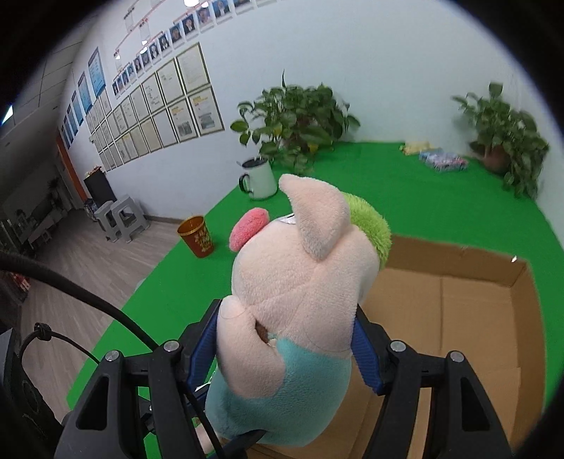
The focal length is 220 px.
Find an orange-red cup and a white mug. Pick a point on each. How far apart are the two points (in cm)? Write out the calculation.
Orange-red cup: at (197, 240), depth: about 42.2 cm
White mug: at (259, 178), depth: about 55.1 cm
Difference across the image: about 19.6 cm
Depth difference = 55.1 - 42.2 = 12.9 cm
Distance = sqrt(difference across the image^2 + depth difference^2) = sqrt(19.6^2 + 12.9^2) = 23.5 cm
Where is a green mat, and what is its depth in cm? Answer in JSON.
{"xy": [353, 177], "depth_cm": 59.8}
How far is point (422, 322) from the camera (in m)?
0.241
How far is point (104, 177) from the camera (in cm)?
195.4
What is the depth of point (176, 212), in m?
1.770
